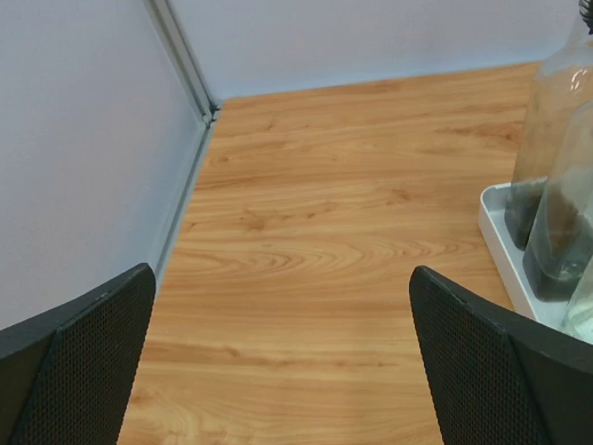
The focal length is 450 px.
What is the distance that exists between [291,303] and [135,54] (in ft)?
1.329

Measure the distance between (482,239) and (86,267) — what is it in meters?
0.438

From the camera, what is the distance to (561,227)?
13.92 inches

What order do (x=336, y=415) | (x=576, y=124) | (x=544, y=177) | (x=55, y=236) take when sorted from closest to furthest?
(x=576, y=124) < (x=544, y=177) < (x=336, y=415) < (x=55, y=236)

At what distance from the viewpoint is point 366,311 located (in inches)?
18.09

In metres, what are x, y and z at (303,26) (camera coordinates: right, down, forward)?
(0.010, -0.295, 0.667)

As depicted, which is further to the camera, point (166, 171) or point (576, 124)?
point (166, 171)

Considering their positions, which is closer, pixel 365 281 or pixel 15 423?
pixel 15 423

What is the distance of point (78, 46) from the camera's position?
49.5 centimetres

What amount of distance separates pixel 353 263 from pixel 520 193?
0.181 metres

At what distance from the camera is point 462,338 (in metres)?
0.108

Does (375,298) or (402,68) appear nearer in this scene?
(375,298)

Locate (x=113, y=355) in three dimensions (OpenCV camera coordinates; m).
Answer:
(-0.047, 0.034, 0.113)

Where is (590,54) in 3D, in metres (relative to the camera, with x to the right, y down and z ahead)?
(0.202, -0.116, 0.306)

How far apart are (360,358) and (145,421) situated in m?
0.220

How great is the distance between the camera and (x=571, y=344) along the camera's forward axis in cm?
8.5

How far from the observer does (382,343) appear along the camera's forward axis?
1.426 feet

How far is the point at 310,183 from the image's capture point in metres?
0.591

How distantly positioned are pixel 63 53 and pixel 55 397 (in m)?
0.492

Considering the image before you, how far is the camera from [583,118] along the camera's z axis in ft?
0.966

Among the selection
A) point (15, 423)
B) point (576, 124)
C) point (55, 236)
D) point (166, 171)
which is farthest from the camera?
point (166, 171)

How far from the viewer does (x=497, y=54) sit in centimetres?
66.6

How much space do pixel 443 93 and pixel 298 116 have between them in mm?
215
